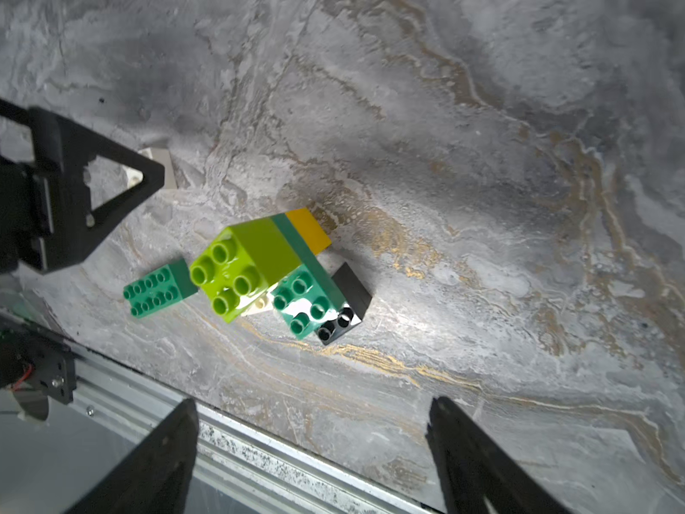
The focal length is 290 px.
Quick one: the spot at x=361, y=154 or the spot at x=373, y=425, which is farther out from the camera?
the spot at x=373, y=425
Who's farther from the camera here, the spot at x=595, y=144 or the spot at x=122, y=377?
the spot at x=122, y=377
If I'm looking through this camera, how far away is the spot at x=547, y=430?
202mm
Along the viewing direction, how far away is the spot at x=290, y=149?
203mm
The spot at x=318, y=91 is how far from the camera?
190mm
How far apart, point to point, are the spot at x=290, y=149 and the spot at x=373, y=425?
209mm
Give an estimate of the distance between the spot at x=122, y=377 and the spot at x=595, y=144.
442mm
